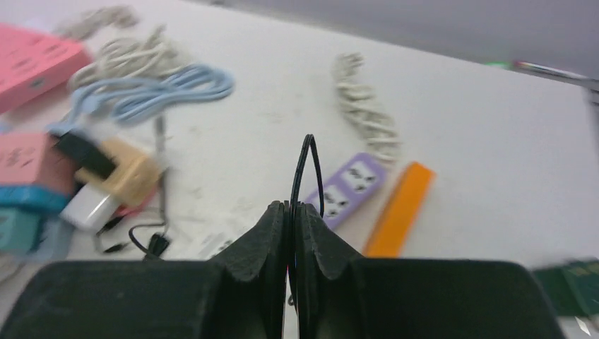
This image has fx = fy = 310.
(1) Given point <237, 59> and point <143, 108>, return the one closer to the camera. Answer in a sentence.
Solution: Looking at point <237, 59> and point <143, 108>, what sits nearer the lens is point <143, 108>.
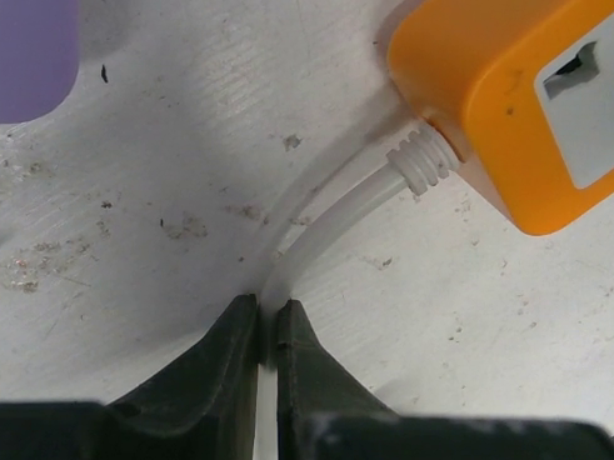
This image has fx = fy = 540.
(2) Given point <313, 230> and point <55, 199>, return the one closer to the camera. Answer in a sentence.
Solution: Looking at point <313, 230> and point <55, 199>, what sits nearer the lens is point <55, 199>.
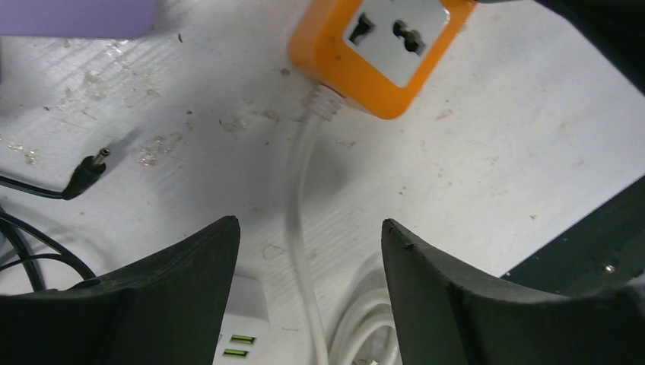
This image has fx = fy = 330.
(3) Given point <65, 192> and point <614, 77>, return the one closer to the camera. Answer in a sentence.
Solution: Looking at point <65, 192> and point <614, 77>, what sits nearer the lens is point <65, 192>.
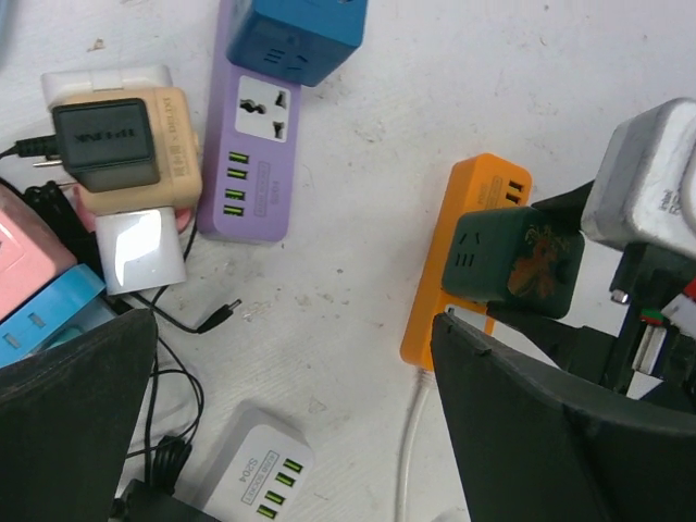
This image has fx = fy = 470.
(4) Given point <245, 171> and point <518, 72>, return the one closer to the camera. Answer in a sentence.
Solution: Looking at point <245, 171> and point <518, 72>, what sits nearer the lens is point <245, 171>.
